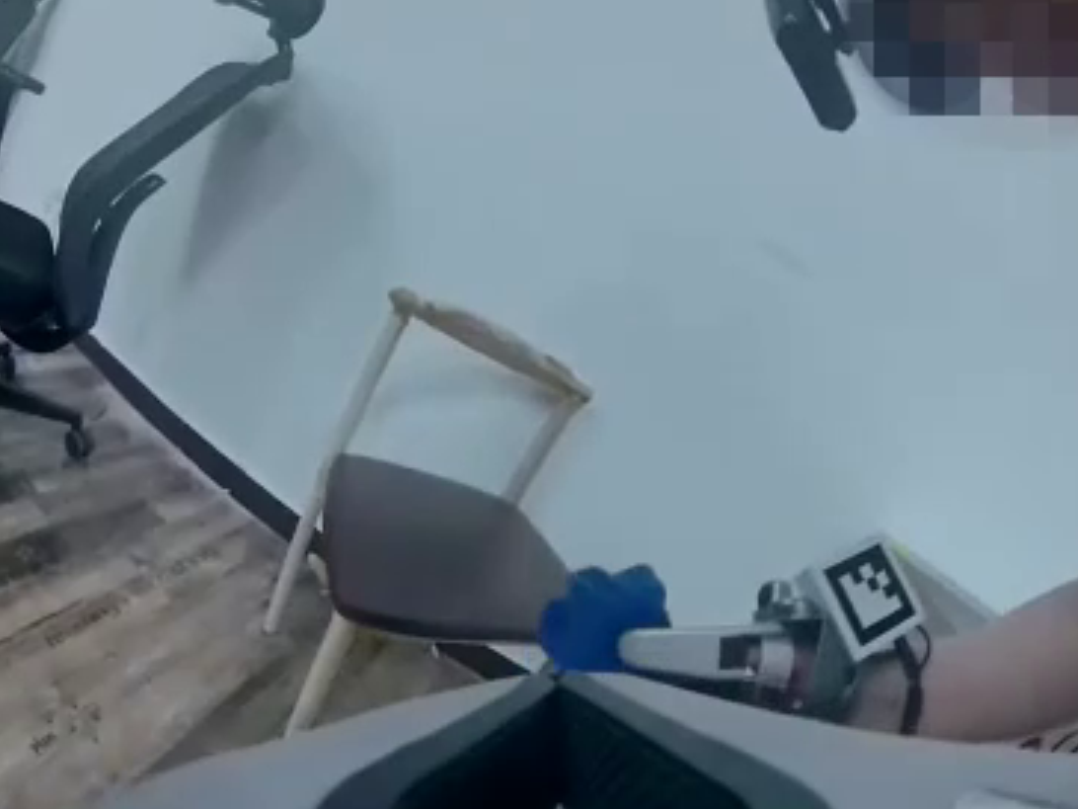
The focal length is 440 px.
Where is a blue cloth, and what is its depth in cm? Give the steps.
Position in the image: (578, 629)
Edges: (539, 622), (666, 615)
Apparent span = sqrt((666 - 539)**2 + (622 - 615)**2) = 127 px
Real span ~ 8.6 cm
Depth = focal length * real span / apparent span = 440 * 8.6 / 127 = 29.8 cm
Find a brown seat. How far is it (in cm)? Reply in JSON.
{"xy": [433, 561], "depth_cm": 54.9}
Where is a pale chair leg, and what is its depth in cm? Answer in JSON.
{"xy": [336, 644], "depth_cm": 44.0}
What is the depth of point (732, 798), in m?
0.057
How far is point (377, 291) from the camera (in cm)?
85.2
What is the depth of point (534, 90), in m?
0.725
